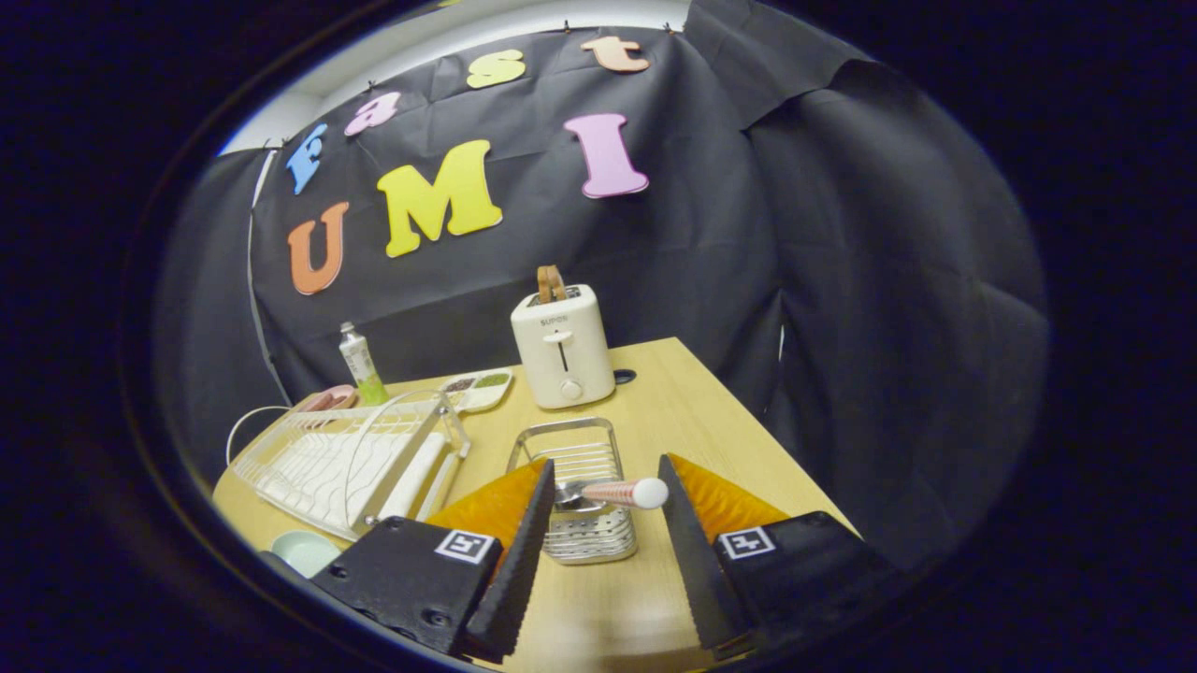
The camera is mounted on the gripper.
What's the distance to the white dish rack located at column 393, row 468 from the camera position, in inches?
7.5 in

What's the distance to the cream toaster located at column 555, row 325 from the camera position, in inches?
14.7 in

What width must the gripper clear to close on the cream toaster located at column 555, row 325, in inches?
4.7 in

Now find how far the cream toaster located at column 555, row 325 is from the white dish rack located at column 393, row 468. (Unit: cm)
26.7 cm

